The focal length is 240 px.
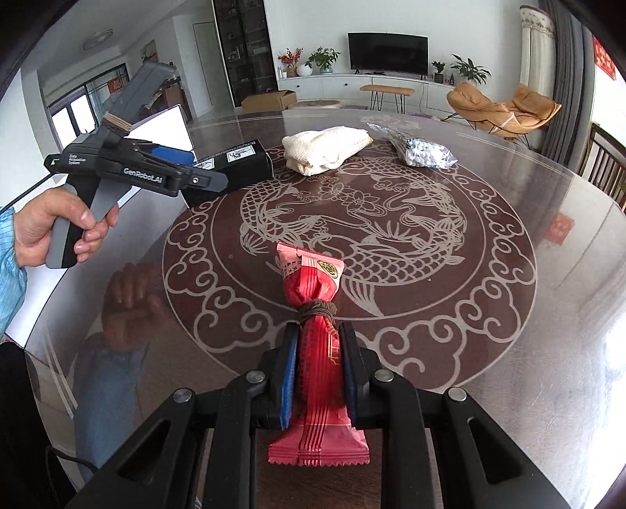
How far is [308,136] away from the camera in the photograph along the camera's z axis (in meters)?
0.227

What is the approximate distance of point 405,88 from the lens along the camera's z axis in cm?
170.7

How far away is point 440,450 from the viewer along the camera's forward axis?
0.050 m

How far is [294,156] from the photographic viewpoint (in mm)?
219

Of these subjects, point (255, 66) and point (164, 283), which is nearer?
point (164, 283)

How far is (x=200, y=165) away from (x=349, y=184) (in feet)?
0.548

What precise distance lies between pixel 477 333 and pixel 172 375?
0.191 m

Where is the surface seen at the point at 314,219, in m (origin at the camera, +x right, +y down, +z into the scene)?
(-0.002, -0.041, 0.199)

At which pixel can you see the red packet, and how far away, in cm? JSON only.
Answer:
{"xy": [319, 352], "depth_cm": 9.4}

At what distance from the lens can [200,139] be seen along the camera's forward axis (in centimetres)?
43.1

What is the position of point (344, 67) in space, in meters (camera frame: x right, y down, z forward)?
(0.320, -2.367, 2.086)

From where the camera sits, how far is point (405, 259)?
0.163m

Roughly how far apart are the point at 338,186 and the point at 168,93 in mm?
4474

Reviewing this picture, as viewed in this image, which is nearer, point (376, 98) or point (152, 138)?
point (152, 138)

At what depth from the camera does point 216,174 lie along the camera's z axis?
0.195 metres

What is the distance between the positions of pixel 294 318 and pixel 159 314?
10.6 cm

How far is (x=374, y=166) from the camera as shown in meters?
0.253

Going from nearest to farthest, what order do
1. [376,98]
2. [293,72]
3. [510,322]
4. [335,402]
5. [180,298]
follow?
[335,402]
[510,322]
[180,298]
[376,98]
[293,72]
